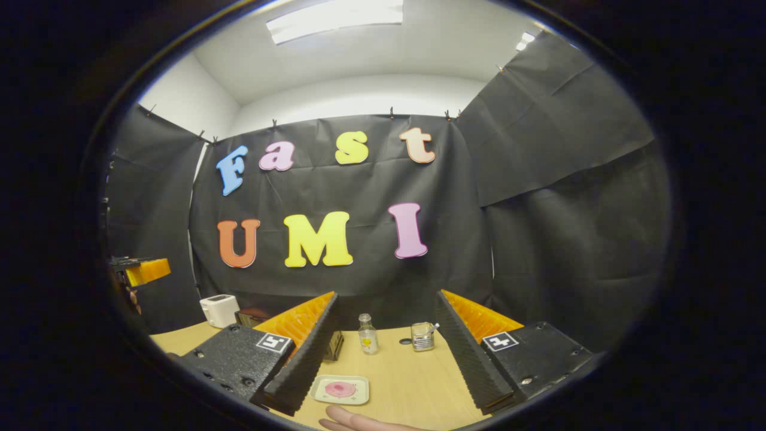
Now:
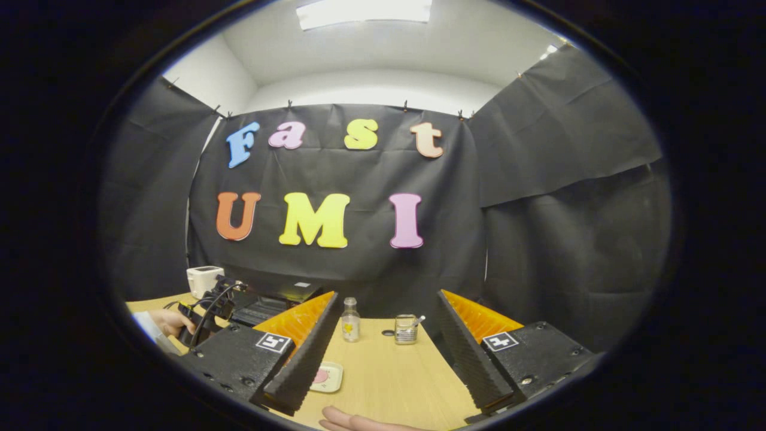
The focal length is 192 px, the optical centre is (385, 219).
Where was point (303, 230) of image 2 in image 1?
[307, 251]
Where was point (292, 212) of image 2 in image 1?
[294, 234]
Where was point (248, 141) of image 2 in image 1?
[238, 166]
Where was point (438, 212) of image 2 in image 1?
[438, 217]
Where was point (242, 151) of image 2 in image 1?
[234, 177]
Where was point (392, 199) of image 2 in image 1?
[391, 210]
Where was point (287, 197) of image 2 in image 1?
[286, 220]
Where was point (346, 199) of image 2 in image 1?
[345, 215]
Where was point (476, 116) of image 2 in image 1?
[463, 115]
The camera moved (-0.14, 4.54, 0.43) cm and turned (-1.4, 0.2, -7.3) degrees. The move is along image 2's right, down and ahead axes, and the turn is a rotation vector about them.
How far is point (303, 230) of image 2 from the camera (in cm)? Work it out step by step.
Same point in image 1: (307, 251)
Lens distortion: small
Corrected for the turn = (307, 251) rotated by (1.4, -0.2, 7.3) degrees = (303, 236)
Parallax in y = 236 - 230 = 6 px, too small to triangulate
Depth: about 91.9 cm
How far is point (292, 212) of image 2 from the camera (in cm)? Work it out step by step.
Same point in image 1: (294, 234)
Lens distortion: small
Corrected for the turn = (294, 234) rotated by (1.4, -0.2, 7.3) degrees = (292, 218)
Parallax in y = 218 - 212 = 6 px, too small to triangulate
Depth: about 92.6 cm
